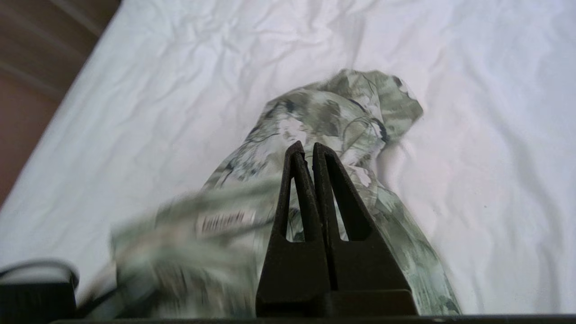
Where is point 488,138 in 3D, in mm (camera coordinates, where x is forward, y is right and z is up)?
(361, 252, 31)

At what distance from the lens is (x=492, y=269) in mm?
325

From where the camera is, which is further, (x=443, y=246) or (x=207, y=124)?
(x=207, y=124)

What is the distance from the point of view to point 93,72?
64.0 centimetres

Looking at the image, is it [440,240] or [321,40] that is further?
[321,40]

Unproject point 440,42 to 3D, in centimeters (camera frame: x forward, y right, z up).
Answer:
(41.7, 22.1, 17.4)

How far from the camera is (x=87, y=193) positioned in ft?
1.800

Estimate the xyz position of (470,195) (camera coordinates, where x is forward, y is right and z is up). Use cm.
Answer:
(35.2, 22.4, -4.0)

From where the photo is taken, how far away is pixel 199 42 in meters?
0.569

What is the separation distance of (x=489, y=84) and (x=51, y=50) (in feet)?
4.798

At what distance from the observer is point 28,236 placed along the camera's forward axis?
1.845ft

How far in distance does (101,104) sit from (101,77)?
67 mm

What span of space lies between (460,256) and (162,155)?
48.1 centimetres

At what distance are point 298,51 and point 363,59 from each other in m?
0.112

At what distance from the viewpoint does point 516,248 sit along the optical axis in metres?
0.322

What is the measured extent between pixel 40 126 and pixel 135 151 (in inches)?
37.38

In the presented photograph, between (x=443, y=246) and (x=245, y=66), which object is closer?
(x=443, y=246)

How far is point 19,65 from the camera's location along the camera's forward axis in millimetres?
1062

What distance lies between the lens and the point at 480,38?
39.7cm

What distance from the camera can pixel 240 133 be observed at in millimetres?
485

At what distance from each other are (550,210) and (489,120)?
0.121m
